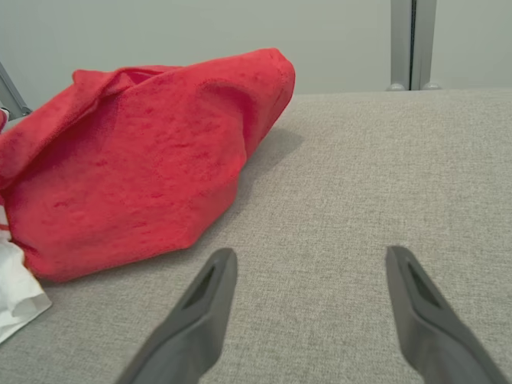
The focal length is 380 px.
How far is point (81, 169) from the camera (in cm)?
21.6
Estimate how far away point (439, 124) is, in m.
0.321
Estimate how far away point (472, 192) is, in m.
0.244
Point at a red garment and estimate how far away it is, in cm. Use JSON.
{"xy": [108, 173], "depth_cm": 21.9}
